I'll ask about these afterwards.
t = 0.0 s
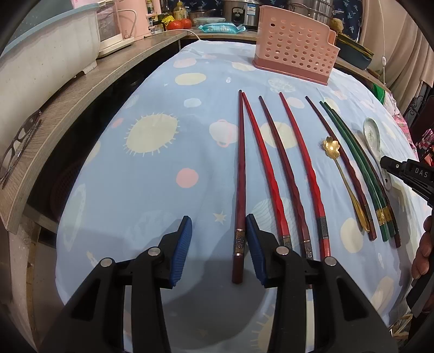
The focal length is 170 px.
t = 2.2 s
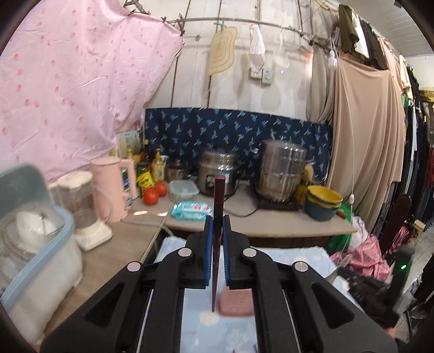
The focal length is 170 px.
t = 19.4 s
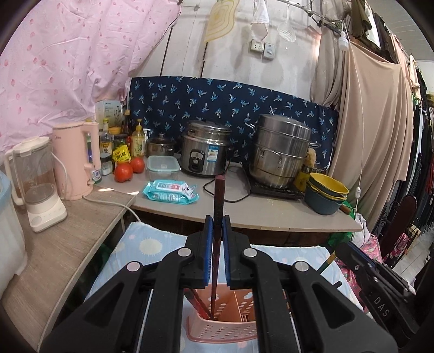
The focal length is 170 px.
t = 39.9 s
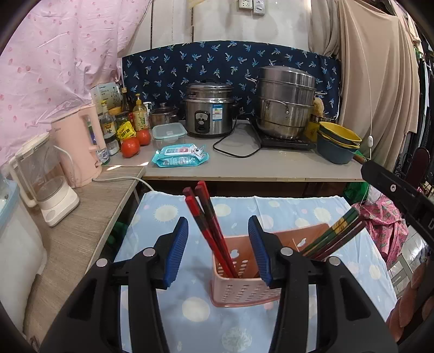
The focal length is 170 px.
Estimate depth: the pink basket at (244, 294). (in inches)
About 7.7 in.

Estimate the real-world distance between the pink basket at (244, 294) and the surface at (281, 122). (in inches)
About 25.9 in.

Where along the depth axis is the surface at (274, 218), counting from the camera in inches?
About 16.2 in.

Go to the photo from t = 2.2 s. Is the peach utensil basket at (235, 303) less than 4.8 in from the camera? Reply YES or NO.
NO.

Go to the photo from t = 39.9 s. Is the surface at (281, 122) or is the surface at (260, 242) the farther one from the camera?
The surface at (281, 122).

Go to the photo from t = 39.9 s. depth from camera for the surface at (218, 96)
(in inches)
About 27.4 in.

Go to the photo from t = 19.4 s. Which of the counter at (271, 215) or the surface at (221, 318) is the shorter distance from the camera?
The surface at (221, 318).

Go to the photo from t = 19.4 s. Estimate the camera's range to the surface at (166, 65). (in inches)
About 36.9 in.

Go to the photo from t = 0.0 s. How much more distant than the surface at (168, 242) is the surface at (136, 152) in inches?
About 3.0 in.

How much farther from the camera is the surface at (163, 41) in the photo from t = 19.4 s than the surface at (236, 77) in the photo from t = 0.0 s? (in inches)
24.0 in.

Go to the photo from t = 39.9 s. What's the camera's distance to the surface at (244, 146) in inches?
About 28.8 in.

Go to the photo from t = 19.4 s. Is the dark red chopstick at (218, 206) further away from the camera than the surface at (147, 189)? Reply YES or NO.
NO.

